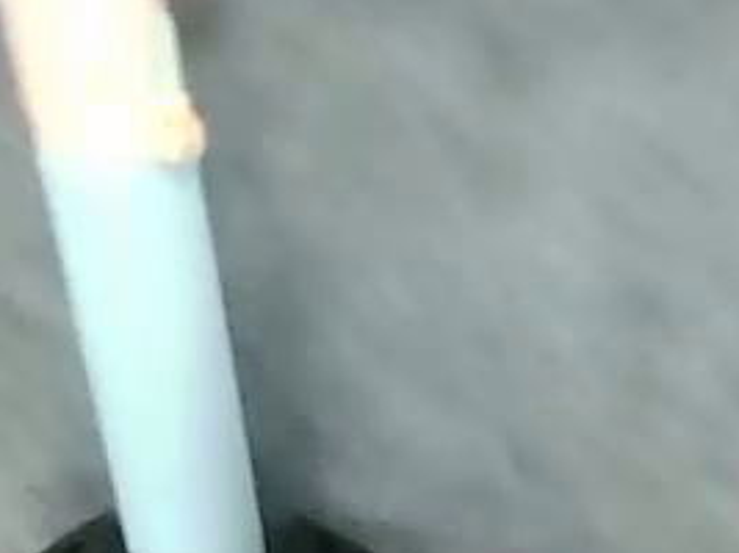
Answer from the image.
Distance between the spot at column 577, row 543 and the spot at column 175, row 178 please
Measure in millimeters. Straight line: 52 mm.
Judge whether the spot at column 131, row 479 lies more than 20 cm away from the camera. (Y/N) N.
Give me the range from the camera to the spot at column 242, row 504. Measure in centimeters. Around 11.0 cm.
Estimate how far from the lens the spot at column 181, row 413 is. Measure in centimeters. The spot at column 181, row 413 sits about 10.2 cm away.
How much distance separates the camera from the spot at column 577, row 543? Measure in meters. About 0.117 m.
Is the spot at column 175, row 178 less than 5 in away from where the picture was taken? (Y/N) Y.
